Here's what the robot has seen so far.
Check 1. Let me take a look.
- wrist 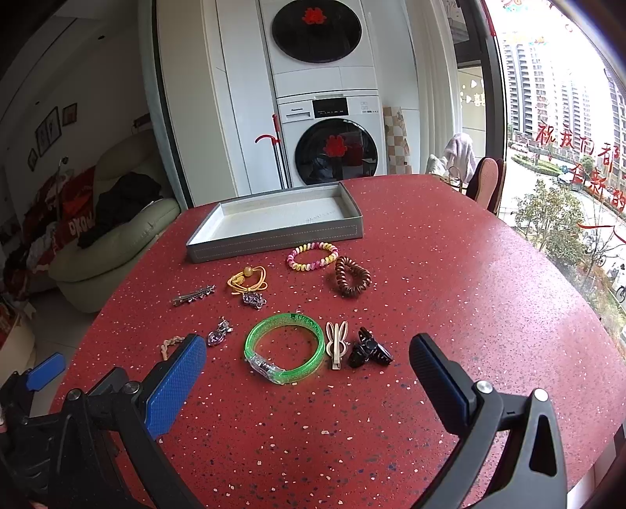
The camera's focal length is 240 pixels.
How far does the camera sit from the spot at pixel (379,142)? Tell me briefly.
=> Its depth is about 1260 mm.
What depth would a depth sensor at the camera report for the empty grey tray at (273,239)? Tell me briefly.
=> Somewhere near 364 mm.
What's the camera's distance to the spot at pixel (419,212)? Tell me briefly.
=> 420 mm from the camera.
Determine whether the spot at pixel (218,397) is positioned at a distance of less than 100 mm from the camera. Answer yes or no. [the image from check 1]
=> No.
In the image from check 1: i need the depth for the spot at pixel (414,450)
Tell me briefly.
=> Somewhere near 122 mm.
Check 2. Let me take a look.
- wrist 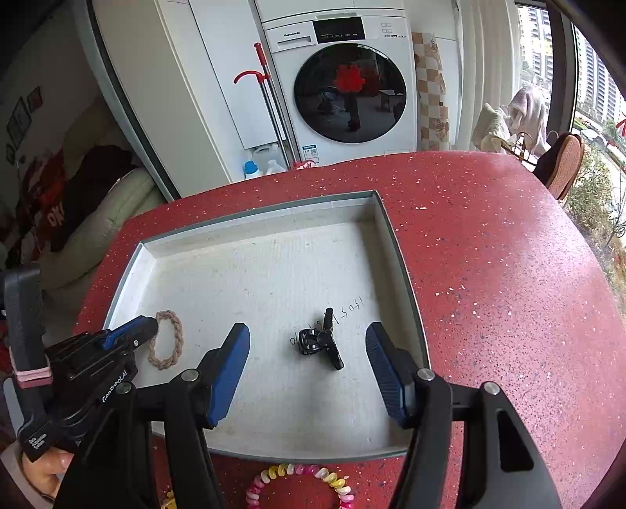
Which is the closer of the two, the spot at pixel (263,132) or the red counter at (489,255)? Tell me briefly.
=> the red counter at (489,255)
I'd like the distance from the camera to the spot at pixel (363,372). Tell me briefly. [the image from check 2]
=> Close to 150 mm.
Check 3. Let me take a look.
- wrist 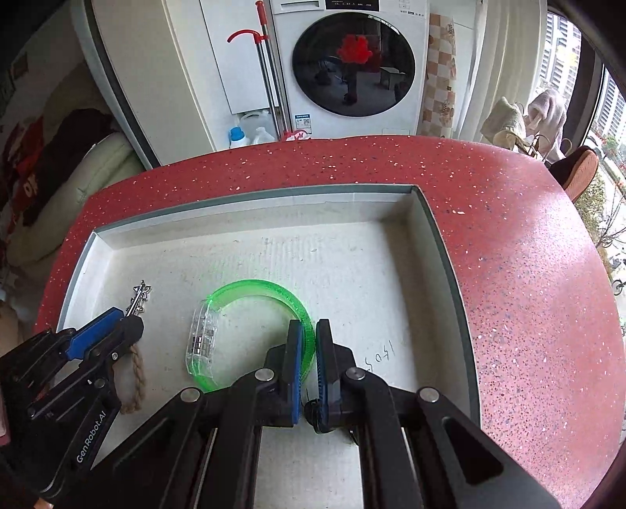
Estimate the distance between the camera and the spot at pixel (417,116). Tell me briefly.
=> The camera is 873 mm from the spot at pixel (417,116).
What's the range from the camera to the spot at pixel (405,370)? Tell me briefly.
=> The depth is 117 mm.
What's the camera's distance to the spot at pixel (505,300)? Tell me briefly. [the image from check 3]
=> About 130 mm.
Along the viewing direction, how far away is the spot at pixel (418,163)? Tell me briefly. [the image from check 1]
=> 1435 mm.
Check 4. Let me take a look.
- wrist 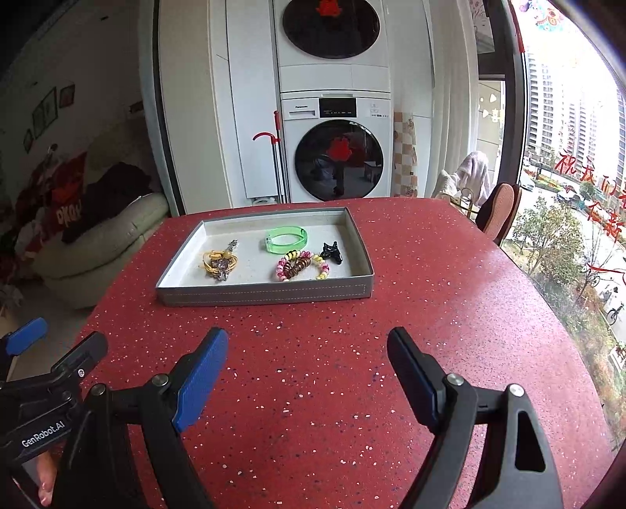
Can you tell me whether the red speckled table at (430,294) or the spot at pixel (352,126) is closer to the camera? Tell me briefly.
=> I'd say the red speckled table at (430,294).
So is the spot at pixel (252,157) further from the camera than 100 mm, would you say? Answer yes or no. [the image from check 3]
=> Yes.
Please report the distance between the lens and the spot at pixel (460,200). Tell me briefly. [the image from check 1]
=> Maybe 449 mm.
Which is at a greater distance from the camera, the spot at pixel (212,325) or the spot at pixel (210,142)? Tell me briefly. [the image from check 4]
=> The spot at pixel (210,142) sits farther back.
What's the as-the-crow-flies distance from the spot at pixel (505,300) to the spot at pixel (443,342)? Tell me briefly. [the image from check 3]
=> Best guess: 76 mm.
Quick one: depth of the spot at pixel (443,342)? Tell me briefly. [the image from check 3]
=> About 110 mm from the camera.
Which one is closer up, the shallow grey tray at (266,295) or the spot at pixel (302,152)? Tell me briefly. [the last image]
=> Closer: the shallow grey tray at (266,295)
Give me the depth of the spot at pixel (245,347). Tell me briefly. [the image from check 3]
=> The spot at pixel (245,347) sits about 134 mm away.
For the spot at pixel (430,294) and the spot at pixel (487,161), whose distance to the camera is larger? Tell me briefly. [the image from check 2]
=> The spot at pixel (487,161) is further away.
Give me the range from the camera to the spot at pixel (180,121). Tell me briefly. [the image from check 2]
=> I'd estimate 666 mm.
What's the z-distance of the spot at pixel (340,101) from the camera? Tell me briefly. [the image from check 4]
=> I'd say 1025 mm.
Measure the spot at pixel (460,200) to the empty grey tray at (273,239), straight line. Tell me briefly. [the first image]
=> Around 421 mm, point to point.
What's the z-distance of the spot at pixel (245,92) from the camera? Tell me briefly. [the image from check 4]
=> Its depth is about 1010 mm.
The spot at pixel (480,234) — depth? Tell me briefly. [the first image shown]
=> It's roughly 330 mm from the lens.
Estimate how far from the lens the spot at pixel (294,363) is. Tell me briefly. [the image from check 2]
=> Depth: 165 mm.
